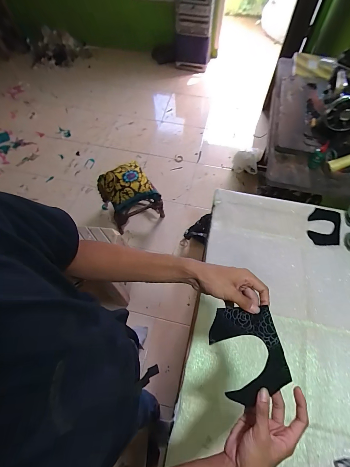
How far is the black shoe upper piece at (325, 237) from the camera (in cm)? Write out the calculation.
Endpoints: (321, 208), (321, 246)
True size ≈ 13.5 cm
Size in the image = 246 - 208 = 38 px
Focal length ≈ 250 px
Distance = focal length × true size / size in the image = 250 × 13.5 / 38 = 88.8 cm
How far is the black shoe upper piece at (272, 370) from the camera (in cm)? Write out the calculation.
Endpoints: (225, 302), (256, 399)
True size ≈ 16.9 cm
Size in the image = √((256 - 225)² + (399 - 302)²) = 102 px
Distance = focal length × true size / size in the image = 250 × 16.9 / 102 = 41.4 cm
